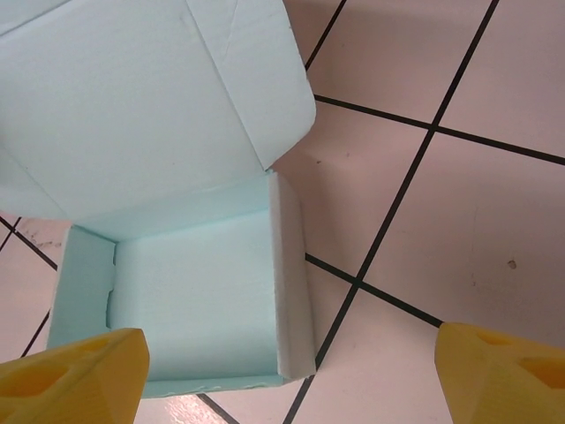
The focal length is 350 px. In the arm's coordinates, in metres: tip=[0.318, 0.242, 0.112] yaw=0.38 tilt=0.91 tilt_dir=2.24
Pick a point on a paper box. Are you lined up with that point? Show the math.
Paper box: pixel (150, 110)
Where the gripper would land if lowered straight down: (356, 352)
Gap right in the picture ≈ -0.068 m
Gap up in the picture ≈ 0.102 m
Picture right, in the arm's axes = (cos(yaw), sin(yaw)) = (cos(0.38), sin(0.38)) = (0.929, 0.371)
Picture up, in the arm's axes = (-sin(yaw), cos(yaw)) = (-0.371, 0.929)
Move = gap right · picture right + gap up · picture up = -0.068 · (0.929, 0.371) + 0.102 · (-0.371, 0.929) = (-0.101, 0.070) m
Goal = tip + move = (0.318, 0.242) + (-0.101, 0.070) = (0.217, 0.312) m
Distance to move = √((-0.101)² + 0.070²) = 0.123 m
Lined up (within 0.02 m)? 0.123 ≥ 0.02, so no
